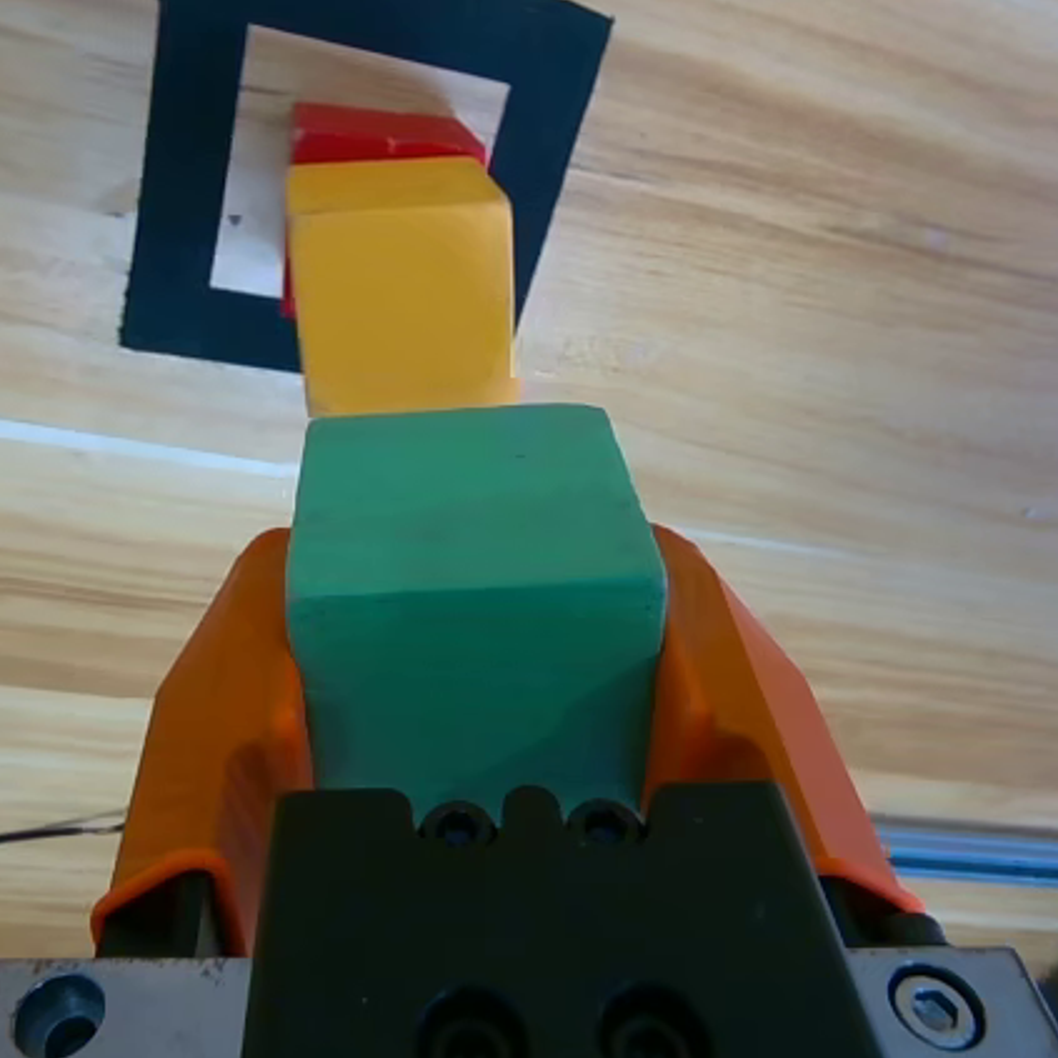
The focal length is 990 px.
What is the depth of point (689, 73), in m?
0.237
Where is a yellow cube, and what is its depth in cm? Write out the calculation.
Location: (396, 241)
Edge pixels: (293, 291), (510, 280)
Size in the image = √((510 − 293)² + (291 − 280)²) = 217 px
Actual size ≈ 3.8 cm
Distance from the camera = focal length × actual size ÷ size in the image = 990 × 3.8 ÷ 217 = 17.3 cm
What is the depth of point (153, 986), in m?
0.077
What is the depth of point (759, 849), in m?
0.075
